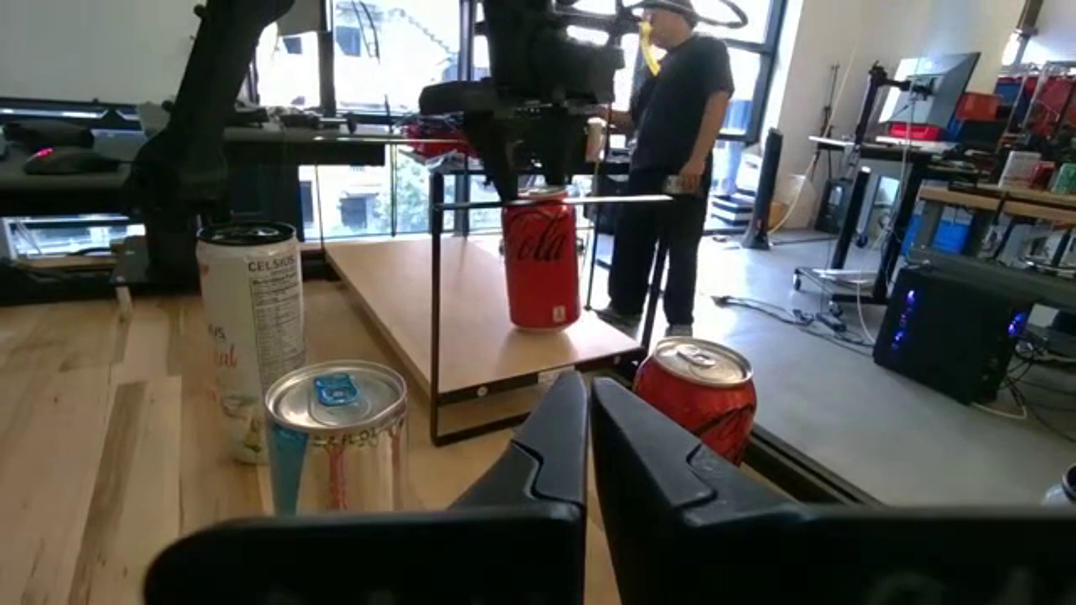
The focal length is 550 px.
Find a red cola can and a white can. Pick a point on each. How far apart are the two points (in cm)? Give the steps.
Red cola can: pixel (540, 226), depth: about 45.0 cm
White can: pixel (247, 251), depth: about 31.2 cm
Offset across the image: about 17.0 cm
Depth offset = 45.0 - 31.2 = 13.8 cm
Total distance = sqrt(offset across the image^2 + depth offset^2) = sqrt(17.0^2 + 13.8^2) = 21.9 cm
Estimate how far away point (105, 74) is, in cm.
214.4
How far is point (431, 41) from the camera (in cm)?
320.3
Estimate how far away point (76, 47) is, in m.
2.089
